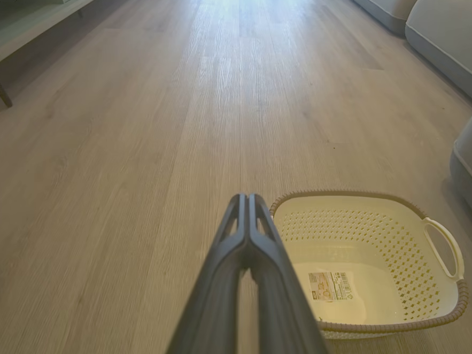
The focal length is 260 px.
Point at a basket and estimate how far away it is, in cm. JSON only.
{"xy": [381, 287], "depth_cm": 52.3}
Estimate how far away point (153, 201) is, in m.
0.655
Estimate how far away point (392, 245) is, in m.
0.540
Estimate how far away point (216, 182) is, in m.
0.713
